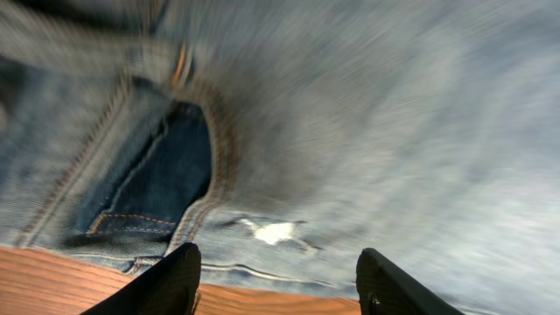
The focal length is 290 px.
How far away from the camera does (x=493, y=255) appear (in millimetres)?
214

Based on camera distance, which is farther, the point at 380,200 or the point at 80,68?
the point at 380,200

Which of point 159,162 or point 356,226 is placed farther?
point 356,226

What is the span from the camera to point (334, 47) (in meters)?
0.119

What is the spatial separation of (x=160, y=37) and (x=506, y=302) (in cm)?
34.1

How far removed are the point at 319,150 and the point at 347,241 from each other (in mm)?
74

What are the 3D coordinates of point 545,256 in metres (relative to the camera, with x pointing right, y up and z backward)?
(0.211, -0.079, -0.224)

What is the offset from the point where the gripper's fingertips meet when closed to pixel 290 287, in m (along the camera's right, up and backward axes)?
(0.007, -0.059, -0.107)

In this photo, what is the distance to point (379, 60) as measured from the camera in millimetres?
125

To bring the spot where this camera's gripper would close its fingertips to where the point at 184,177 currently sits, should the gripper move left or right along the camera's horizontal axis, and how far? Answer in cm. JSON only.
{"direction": "left", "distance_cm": 4.8}

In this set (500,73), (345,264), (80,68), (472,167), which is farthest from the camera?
(345,264)

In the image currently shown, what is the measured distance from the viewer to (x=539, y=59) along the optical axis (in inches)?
5.29

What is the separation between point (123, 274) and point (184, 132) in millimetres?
108

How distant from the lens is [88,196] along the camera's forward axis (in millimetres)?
142

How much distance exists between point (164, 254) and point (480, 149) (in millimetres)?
193

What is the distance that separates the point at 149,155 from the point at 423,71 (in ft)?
0.438

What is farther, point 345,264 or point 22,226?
point 345,264

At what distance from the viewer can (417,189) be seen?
6.62 inches

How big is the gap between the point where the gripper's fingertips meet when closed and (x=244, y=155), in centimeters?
6.0

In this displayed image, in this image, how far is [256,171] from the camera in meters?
0.147

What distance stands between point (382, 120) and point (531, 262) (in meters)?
0.201

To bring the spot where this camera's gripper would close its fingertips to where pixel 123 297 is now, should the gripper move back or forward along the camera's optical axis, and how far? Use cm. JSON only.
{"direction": "back", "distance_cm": 3.6}

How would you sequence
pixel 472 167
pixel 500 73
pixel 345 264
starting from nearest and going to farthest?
pixel 500 73 → pixel 472 167 → pixel 345 264

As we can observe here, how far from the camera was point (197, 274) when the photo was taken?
3.77 inches

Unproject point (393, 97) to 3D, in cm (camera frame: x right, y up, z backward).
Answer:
(5.3, 2.9, -13.5)

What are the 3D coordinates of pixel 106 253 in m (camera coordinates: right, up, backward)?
(-0.101, -0.055, -0.163)

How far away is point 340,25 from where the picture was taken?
4.53 inches
